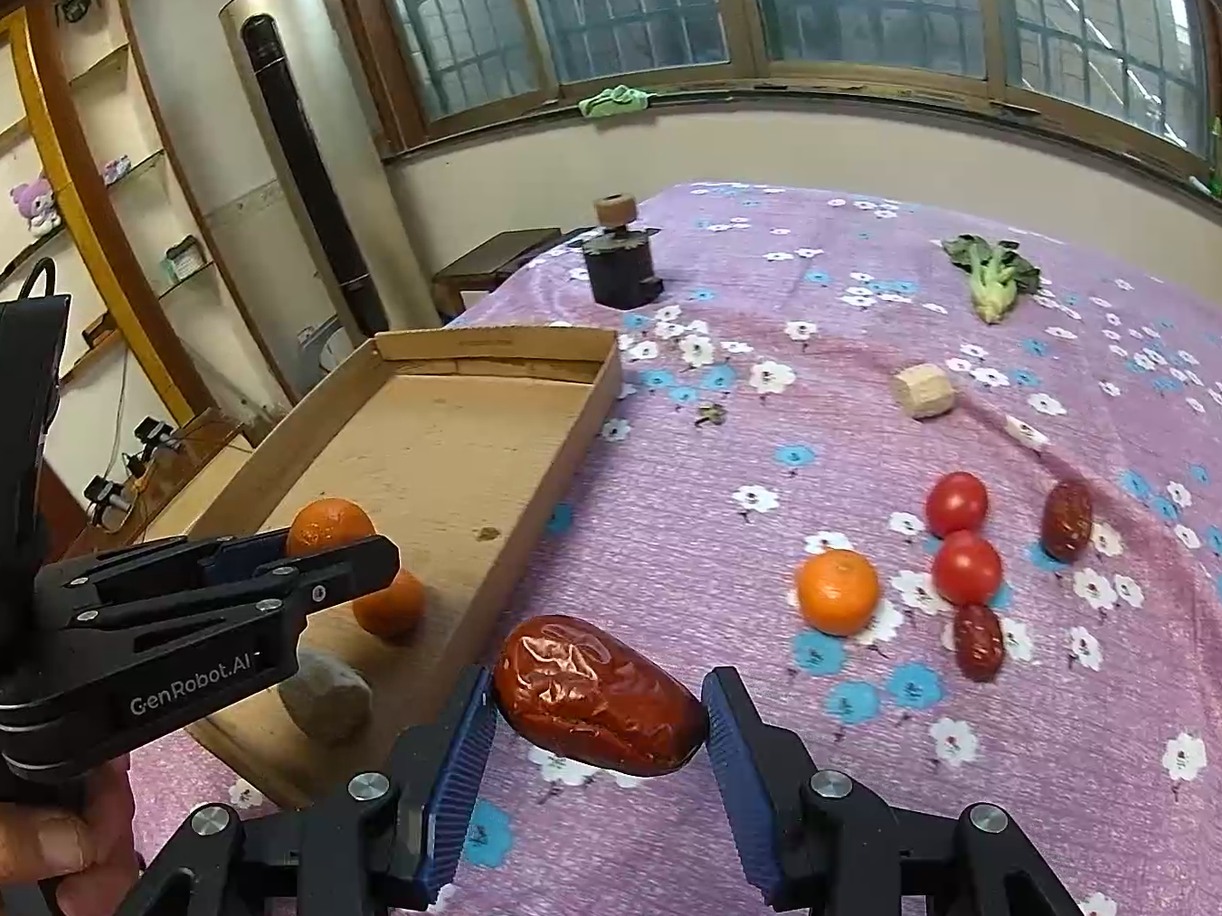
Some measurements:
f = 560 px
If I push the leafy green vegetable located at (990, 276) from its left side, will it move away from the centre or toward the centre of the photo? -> away from the centre
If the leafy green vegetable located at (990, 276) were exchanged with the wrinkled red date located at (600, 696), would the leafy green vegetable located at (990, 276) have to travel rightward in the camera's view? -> no
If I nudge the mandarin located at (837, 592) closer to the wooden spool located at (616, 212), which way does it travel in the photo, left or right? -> left
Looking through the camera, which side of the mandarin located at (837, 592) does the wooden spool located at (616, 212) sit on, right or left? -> left
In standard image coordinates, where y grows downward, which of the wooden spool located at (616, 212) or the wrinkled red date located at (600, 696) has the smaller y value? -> the wooden spool
